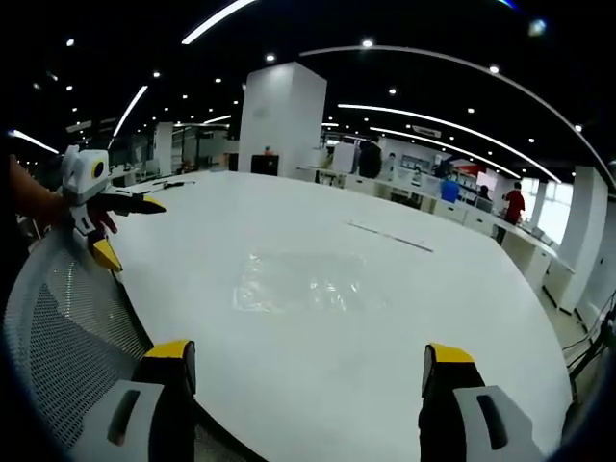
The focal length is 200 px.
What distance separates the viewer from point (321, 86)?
2539 mm

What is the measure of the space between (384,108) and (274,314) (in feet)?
16.14

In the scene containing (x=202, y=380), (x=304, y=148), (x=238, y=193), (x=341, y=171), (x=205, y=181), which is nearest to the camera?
(x=202, y=380)

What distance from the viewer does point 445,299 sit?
31.2cm

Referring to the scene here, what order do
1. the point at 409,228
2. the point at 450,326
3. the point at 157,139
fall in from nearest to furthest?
the point at 450,326 < the point at 409,228 < the point at 157,139

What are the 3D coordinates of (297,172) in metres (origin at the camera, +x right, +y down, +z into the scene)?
(-0.144, -1.064, 2.806)

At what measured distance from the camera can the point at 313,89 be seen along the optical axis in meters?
2.43

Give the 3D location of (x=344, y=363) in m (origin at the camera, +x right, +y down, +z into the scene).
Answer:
(0.040, 0.130, 0.197)

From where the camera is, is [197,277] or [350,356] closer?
[350,356]

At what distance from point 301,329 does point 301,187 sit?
3.378ft

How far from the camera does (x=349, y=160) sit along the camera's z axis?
89.91 inches

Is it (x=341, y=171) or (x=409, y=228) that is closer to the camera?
(x=409, y=228)

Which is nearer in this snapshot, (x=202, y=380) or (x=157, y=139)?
(x=202, y=380)

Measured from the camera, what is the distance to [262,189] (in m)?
1.00

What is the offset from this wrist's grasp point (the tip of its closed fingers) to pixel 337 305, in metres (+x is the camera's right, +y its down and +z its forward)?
(0.032, 0.031, 0.159)

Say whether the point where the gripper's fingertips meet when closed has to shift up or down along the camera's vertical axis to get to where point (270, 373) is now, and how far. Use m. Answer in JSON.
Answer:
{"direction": "down", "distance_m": 0.074}

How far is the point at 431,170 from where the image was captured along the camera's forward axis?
4.43 m

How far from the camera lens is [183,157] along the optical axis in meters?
4.41

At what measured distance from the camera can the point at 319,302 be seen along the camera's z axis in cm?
28.9

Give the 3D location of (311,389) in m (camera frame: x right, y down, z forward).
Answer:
(0.003, 0.140, 0.164)

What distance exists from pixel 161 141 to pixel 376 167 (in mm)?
5301

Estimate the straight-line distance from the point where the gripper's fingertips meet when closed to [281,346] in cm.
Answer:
11.0

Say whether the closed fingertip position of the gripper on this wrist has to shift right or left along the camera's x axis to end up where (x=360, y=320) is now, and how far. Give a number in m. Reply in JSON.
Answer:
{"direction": "right", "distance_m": 0.061}

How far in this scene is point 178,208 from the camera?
0.61 meters

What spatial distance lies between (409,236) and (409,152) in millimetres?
5465

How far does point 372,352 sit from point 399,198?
14.039 feet

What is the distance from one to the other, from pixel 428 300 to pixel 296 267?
0.25 meters
